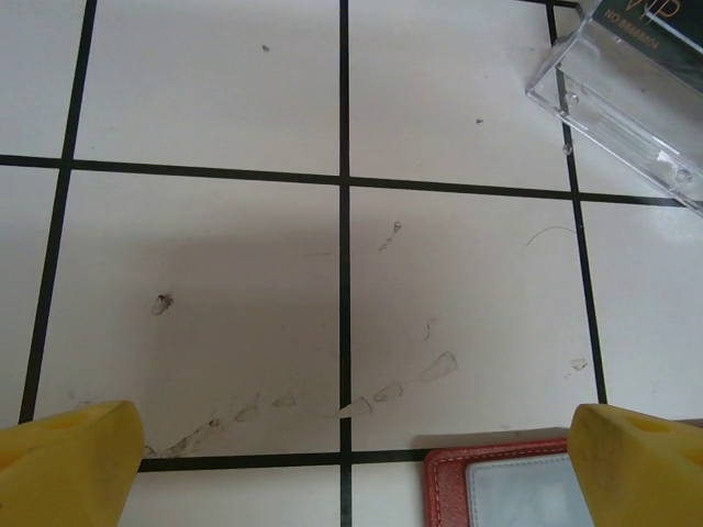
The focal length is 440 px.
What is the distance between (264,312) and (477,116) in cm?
12.1

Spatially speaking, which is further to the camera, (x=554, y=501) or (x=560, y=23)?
(x=560, y=23)

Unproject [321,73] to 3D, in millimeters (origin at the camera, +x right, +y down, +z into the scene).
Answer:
(-12, -79, 178)

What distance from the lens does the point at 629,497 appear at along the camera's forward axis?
0.074m

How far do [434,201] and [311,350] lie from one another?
2.97 inches

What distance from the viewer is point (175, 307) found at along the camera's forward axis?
0.147 meters

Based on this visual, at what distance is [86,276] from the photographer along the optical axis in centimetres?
14.5

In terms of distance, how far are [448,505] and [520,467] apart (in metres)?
0.030

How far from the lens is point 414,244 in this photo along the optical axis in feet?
0.549

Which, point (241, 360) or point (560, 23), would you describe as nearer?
point (241, 360)

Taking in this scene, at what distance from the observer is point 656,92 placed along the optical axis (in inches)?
8.08

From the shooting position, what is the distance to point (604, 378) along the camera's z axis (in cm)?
16.7

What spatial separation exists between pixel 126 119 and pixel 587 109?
0.639 feet

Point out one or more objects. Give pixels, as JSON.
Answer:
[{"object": "clear rack", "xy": [632, 82]}]

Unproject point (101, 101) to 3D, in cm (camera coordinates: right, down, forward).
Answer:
(-9.2, -6.1, 16.0)

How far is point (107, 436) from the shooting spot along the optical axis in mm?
82

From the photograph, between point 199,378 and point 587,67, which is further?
point 587,67

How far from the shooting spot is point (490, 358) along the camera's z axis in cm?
16.2
